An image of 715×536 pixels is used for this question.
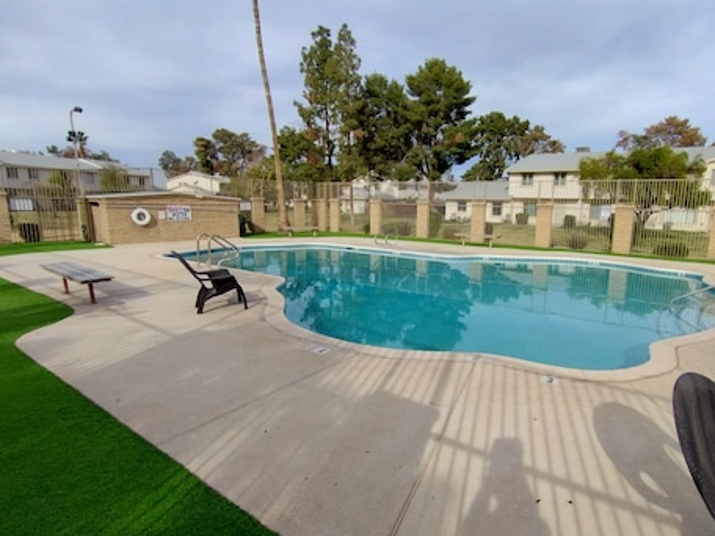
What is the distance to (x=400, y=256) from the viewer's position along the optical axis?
16552mm

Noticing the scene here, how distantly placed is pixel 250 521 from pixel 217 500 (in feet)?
1.01

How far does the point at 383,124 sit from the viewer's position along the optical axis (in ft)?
107

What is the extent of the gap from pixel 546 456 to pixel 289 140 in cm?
3362

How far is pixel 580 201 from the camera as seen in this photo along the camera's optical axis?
57.2ft

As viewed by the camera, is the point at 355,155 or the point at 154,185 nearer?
the point at 154,185

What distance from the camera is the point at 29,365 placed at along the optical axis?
16.8 feet

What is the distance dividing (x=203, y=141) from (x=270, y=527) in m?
59.4

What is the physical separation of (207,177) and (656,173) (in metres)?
37.2

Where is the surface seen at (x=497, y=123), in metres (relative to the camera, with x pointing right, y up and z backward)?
(14.35, 14.61, -43.15)

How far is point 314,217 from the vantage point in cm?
2614

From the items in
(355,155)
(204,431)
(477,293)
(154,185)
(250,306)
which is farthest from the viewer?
(355,155)

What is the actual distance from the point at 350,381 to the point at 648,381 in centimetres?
307

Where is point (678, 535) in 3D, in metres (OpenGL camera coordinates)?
(1.80, -1.50, -2.13)

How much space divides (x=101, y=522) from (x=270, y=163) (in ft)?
140

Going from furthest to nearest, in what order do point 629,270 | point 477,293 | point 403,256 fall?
1. point 403,256
2. point 629,270
3. point 477,293

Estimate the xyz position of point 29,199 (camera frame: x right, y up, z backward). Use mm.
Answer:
(-12320, 2519, -18608)

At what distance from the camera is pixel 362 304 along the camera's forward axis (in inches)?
391

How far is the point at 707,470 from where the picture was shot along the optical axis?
1.64 meters

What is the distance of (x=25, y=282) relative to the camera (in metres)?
10.1

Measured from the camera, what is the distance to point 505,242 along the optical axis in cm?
1917

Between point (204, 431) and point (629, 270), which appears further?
point (629, 270)
